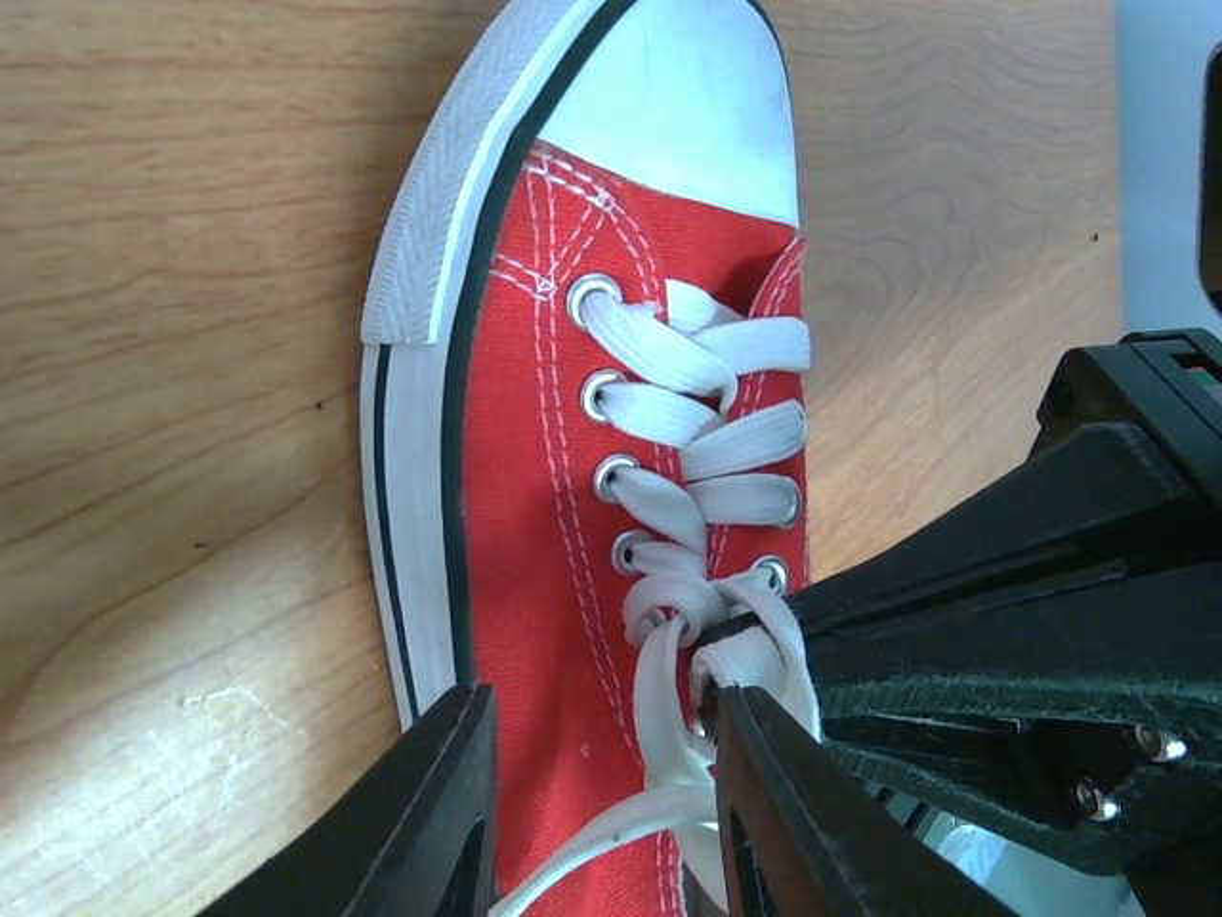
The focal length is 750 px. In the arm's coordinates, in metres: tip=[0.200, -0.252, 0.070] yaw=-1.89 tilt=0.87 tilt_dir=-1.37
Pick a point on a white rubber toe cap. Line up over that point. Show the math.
White rubber toe cap: pixel (676, 106)
Spot straight below the gripper: (430, 662)
Gap right in the image ~ 0.033 m
Gap up in the image ~ 0.093 m
Image right, in the arm's axes = (cos(yaw), sin(yaw)) = (cos(-1.89), sin(-1.89)) = (-0.314, -0.949)
Image up, in the arm's axes = (-sin(yaw), cos(yaw)) = (0.949, -0.314)
Move = gap right * image right + gap up * image up = 0.033 * (-0.314, -0.949) + 0.093 * (0.949, -0.314) = (0.078, -0.061) m
Goal = tip + move = (0.200, -0.252) + (0.078, -0.061) = (0.278, -0.313) m
Distance to move = sqrt(0.078**2 + (-0.061)**2) = 0.099 m
Lined up before moving (within 0.02 m)? 0.099 >= 0.02, so no
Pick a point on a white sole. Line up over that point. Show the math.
White sole: pixel (422, 262)
Spot straight below the gripper: (430, 662)
Gap right in the image ~ -0.003 m
Gap up in the image ~ 0.065 m
Image right, in the arm's axes = (cos(yaw), sin(yaw)) = (cos(-1.89), sin(-1.89)) = (-0.314, -0.949)
Image up, in the arm's axes = (-sin(yaw), cos(yaw)) = (0.949, -0.314)
Move = gap right * image right + gap up * image up = -0.003 * (-0.314, -0.949) + 0.065 * (0.949, -0.314) = (0.063, -0.018) m
Goal = tip + move = (0.200, -0.252) + (0.063, -0.018) = (0.263, -0.270) m
Distance to move = sqrt(0.063**2 + (-0.018)**2) = 0.066 m
Lined up before moving (within 0.02 m)? 0.066 >= 0.02, so no
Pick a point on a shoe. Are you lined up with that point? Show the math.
Shoe: pixel (583, 333)
Spot straight below the gripper: (430, 662)
Gap right in the image ~ 0.021 m
Gap up in the image ~ 0.055 m
Image right, in the arm's axes = (cos(yaw), sin(yaw)) = (cos(-1.89), sin(-1.89)) = (-0.314, -0.949)
Image up, in the arm's axes = (-sin(yaw), cos(yaw)) = (0.949, -0.314)
Move = gap right * image right + gap up * image up = 0.021 * (-0.314, -0.949) + 0.055 * (0.949, -0.314) = (0.046, -0.037) m
Goal = tip + move = (0.200, -0.252) + (0.046, -0.037) = (0.246, -0.289) m
Distance to move = sqrt(0.046**2 + (-0.037)**2) = 0.059 m
Lined up (within 0.02 m)? 0.059 >= 0.02, so no
